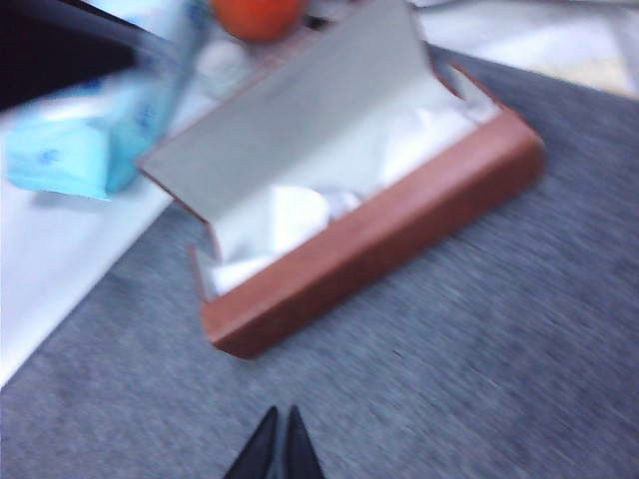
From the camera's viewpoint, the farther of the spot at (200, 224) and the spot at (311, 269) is the spot at (200, 224).
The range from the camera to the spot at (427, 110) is 25 centimetres.
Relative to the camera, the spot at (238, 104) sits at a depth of 23 centimetres.
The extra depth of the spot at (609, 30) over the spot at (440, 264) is 5 centimetres.
